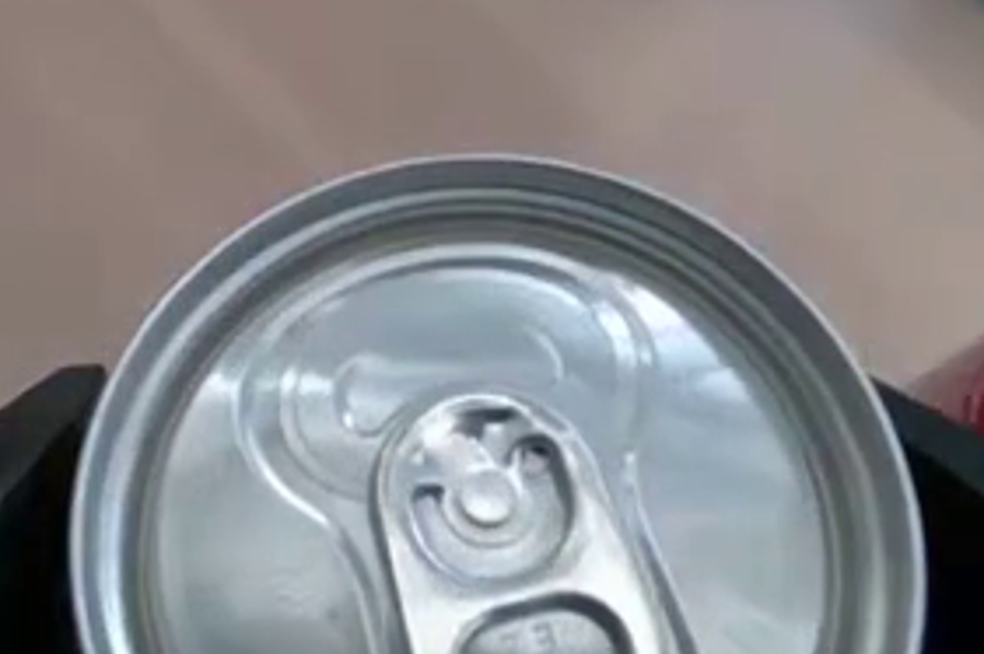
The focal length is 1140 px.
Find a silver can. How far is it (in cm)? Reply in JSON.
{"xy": [502, 557], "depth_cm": 7.9}
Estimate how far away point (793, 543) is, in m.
0.08
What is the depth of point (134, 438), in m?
0.08
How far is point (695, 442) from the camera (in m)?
0.08
